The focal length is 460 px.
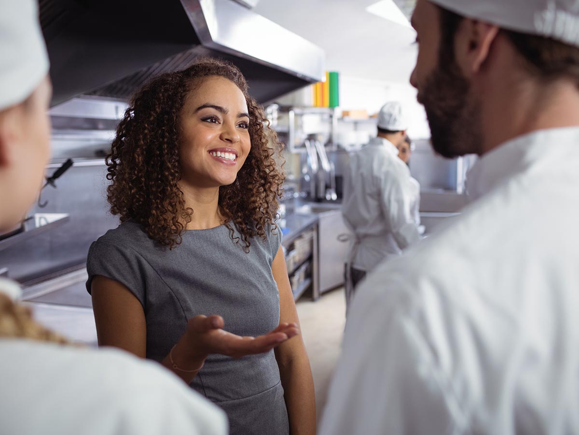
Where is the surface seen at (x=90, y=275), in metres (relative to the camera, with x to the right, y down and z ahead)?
(-0.46, 0.13, 1.09)

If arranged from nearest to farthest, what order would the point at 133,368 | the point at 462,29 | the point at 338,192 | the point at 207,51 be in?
1. the point at 133,368
2. the point at 462,29
3. the point at 207,51
4. the point at 338,192

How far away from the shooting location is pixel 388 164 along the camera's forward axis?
2.84 m

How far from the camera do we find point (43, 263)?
8.39ft

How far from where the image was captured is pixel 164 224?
1174 millimetres

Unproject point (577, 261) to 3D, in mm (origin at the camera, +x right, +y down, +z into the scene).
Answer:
(313, 47, 504)

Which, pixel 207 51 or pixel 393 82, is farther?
pixel 393 82

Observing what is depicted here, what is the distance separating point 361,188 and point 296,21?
2.22 metres

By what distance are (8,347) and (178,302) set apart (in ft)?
2.48

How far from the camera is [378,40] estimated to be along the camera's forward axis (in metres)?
5.41

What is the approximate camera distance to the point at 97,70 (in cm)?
187

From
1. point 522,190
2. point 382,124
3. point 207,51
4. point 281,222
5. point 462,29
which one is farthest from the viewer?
point 281,222

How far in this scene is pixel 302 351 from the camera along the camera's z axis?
4.37 feet

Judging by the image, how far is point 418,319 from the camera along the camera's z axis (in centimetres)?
50

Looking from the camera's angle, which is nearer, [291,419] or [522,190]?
[522,190]

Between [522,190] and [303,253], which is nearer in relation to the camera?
[522,190]

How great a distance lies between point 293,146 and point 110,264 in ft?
14.0

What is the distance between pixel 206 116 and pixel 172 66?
1054 mm

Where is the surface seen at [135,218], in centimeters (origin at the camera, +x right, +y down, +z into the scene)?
(-41, 0, 123)

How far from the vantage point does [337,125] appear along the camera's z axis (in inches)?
281

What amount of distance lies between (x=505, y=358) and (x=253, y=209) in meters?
0.96

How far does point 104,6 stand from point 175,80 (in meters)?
0.46

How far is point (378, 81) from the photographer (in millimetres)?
7812
